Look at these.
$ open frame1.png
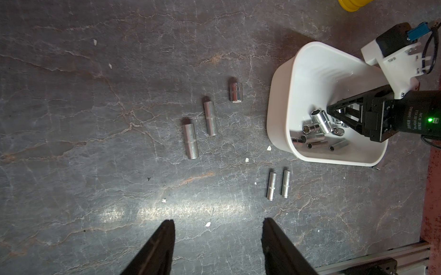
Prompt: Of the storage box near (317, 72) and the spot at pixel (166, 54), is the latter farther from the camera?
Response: no

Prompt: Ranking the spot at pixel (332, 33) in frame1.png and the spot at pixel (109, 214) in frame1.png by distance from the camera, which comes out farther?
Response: The spot at pixel (332, 33) in frame1.png, I'd say.

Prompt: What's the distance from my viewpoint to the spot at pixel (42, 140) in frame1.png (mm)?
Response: About 179 mm from the camera.

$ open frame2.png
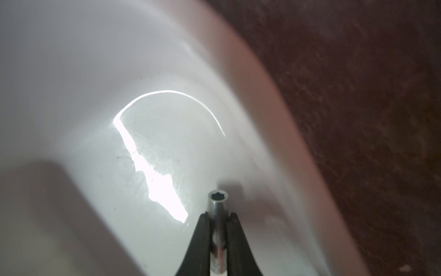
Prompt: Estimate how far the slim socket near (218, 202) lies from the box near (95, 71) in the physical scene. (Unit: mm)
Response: Approximately 97 mm.

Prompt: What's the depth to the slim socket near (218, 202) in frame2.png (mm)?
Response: The camera is 85 mm from the slim socket near (218, 202) in frame2.png.

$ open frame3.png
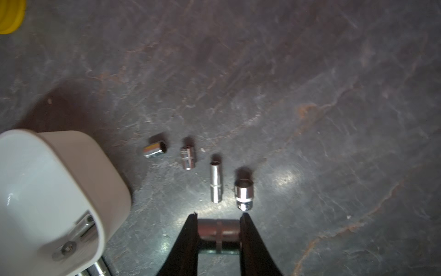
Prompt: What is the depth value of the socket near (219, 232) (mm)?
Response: 85 mm from the camera.

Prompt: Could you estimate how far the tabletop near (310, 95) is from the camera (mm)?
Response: 174 mm, roughly.

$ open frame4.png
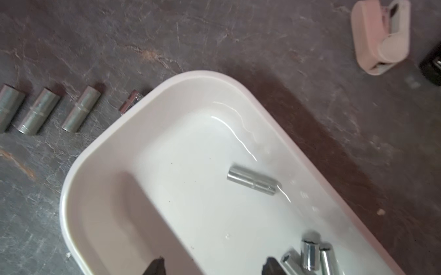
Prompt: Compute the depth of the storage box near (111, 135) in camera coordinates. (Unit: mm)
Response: Looks like 158 mm.

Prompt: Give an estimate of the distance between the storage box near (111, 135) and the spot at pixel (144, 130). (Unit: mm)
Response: Approximately 33 mm.

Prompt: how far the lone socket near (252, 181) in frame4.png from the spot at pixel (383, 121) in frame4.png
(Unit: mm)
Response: Approximately 140 mm.

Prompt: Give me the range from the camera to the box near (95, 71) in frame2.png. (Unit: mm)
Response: Roughly 87 mm from the viewpoint.

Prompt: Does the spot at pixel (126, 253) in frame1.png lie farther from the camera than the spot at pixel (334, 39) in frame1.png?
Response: no

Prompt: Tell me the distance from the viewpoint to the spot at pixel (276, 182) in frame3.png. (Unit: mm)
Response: The spot at pixel (276, 182) in frame3.png sits about 196 mm away.

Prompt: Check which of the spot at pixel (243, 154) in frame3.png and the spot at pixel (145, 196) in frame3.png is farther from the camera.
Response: The spot at pixel (145, 196) in frame3.png is more distant.

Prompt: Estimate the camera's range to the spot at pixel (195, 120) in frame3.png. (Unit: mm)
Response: Roughly 198 mm from the viewpoint.

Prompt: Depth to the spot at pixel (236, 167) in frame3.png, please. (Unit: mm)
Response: About 201 mm from the camera.

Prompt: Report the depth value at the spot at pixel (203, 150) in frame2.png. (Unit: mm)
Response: Looks like 91 mm.

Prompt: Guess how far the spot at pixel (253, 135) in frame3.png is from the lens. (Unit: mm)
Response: 191 mm.

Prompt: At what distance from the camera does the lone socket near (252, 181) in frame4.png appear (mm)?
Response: Looks like 211 mm.

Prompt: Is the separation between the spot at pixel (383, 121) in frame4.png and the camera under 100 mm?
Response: no

